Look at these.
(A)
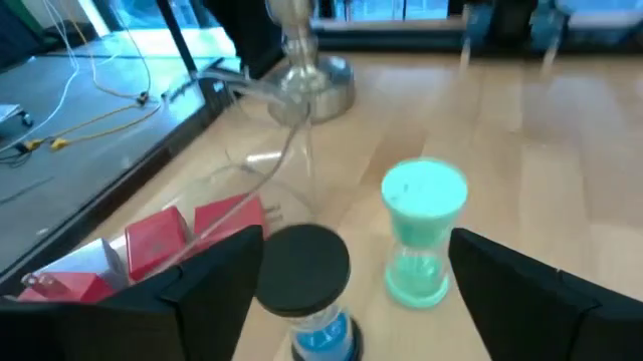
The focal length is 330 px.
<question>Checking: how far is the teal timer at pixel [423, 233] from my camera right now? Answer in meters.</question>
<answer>Estimated at 0.170 metres.</answer>
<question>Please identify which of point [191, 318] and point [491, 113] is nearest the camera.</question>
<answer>I'd say point [191, 318].</answer>
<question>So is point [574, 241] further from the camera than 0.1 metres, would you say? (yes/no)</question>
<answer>yes</answer>
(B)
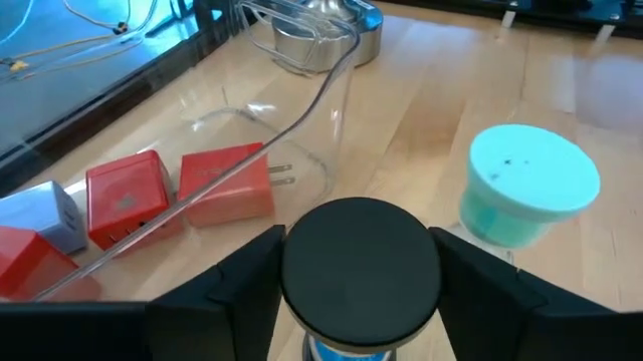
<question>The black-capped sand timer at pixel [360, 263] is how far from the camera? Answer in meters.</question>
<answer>0.090 metres, roughly.</answer>
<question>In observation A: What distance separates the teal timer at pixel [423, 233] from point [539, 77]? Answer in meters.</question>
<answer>I get 0.378 metres.</answer>
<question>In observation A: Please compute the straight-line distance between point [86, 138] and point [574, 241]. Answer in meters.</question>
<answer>Close to 2.827 metres.</answer>
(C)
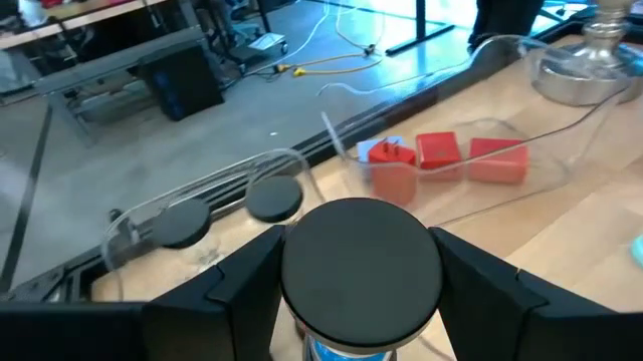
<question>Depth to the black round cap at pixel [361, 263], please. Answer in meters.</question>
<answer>Somewhere near 0.090 metres.</answer>
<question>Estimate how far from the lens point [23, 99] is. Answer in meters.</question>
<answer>Maybe 3.678 metres.</answer>
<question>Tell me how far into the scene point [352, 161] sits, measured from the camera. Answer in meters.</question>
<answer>It's 0.395 metres away.</answer>
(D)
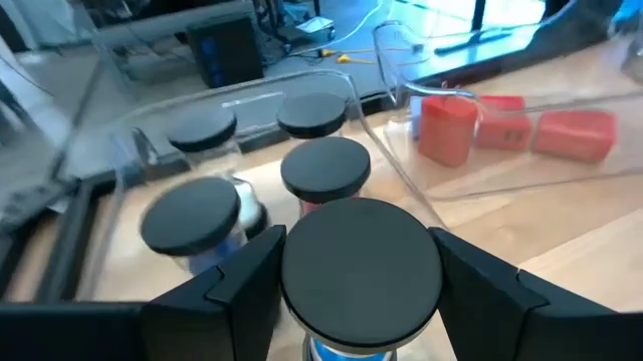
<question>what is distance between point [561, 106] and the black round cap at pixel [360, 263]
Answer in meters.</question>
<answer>About 0.395 metres, straight-line.</answer>
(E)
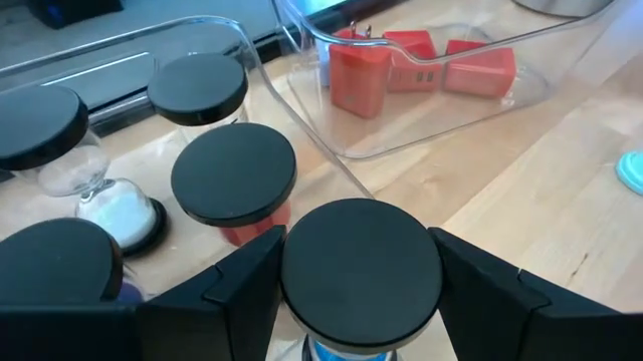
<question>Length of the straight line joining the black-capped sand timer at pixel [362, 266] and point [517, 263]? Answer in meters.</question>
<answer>About 0.164 metres apart.</answer>
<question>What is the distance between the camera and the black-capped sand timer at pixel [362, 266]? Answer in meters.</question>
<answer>0.089 metres or so.</answer>
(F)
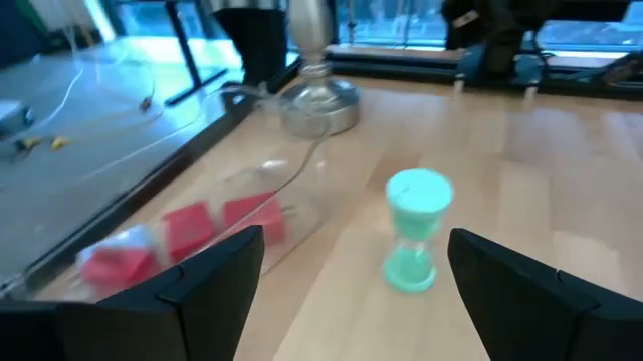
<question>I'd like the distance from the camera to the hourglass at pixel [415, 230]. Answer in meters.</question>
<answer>Roughly 0.227 metres from the viewpoint.</answer>
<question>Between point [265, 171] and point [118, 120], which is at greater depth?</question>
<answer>I'd go with point [118, 120].</answer>
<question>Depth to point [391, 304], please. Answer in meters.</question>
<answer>Maybe 0.264 metres.</answer>
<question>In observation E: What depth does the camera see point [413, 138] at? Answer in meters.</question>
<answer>It's 0.271 metres away.</answer>
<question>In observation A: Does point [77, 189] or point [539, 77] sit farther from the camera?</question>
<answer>Point [77, 189] sits farther back.</answer>
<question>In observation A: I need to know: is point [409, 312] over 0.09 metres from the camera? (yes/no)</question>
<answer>yes</answer>
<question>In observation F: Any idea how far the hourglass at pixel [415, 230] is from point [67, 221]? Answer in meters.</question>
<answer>About 1.998 metres, straight-line.</answer>
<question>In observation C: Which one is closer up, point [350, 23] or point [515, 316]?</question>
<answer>That's point [515, 316].</answer>
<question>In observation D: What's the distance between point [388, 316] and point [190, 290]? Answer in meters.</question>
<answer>Around 0.046 metres, point to point.</answer>
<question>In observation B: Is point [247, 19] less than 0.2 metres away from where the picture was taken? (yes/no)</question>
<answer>no</answer>
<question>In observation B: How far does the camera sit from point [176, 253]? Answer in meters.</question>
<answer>Close to 0.206 metres.</answer>
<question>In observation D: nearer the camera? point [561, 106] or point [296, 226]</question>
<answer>Point [296, 226] is the nearer one.</answer>
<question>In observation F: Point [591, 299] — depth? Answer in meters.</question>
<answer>Point [591, 299] sits about 0.061 metres away.</answer>
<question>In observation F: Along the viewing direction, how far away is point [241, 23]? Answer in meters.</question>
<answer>Maybe 1.615 metres.</answer>
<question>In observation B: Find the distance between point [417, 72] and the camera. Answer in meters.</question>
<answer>Looks like 0.346 metres.</answer>
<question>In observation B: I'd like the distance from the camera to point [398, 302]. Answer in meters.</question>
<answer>Approximately 0.083 metres.</answer>
